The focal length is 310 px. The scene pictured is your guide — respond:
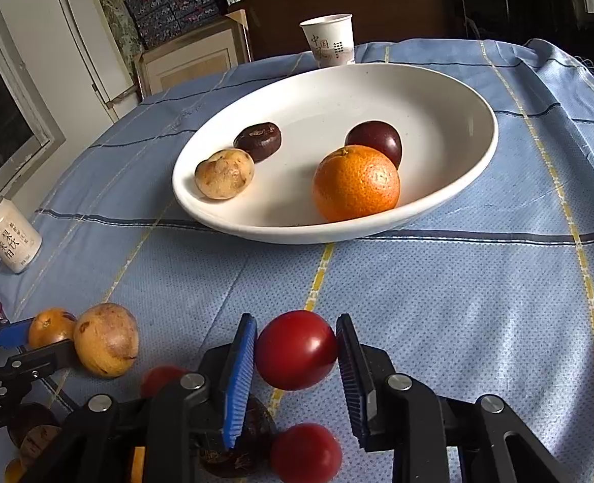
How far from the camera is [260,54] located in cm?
115.9

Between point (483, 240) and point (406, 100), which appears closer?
point (483, 240)

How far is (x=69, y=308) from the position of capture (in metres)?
0.215

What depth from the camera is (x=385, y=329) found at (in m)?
0.142

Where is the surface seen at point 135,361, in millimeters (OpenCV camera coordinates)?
(-99, 73, 164)

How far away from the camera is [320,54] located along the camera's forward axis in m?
0.375

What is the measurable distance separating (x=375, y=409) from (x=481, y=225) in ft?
0.462

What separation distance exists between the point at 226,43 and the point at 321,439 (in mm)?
1397

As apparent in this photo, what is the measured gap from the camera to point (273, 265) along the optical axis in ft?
0.616

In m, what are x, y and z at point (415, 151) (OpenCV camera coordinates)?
(0.090, -0.069, 0.220)

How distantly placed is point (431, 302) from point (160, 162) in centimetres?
32.7

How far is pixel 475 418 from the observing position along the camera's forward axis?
0.205 ft

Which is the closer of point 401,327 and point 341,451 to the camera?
point 341,451

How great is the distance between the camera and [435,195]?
0.139 metres

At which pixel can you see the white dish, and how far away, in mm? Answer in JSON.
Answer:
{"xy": [457, 181], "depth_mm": 141}

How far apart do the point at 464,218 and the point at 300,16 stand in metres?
1.223

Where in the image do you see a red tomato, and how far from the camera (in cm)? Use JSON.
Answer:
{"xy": [295, 349], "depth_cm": 10.6}

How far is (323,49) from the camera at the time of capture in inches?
14.39
